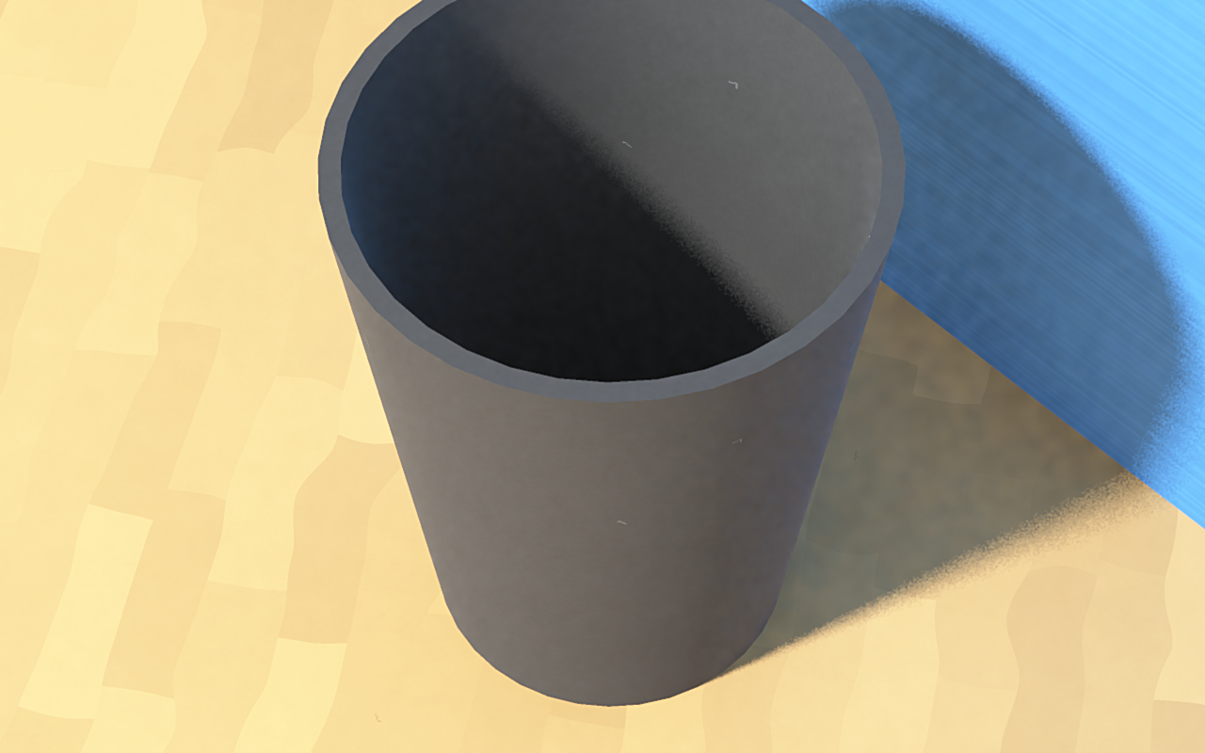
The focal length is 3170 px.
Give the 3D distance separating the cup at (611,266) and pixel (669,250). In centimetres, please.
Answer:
1 centimetre
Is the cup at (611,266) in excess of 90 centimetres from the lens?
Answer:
no
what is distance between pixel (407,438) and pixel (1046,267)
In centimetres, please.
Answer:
11 centimetres
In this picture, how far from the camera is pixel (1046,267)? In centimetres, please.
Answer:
48 centimetres
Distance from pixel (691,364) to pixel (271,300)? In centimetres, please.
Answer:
8 centimetres
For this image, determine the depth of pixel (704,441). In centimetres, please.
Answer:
40 centimetres
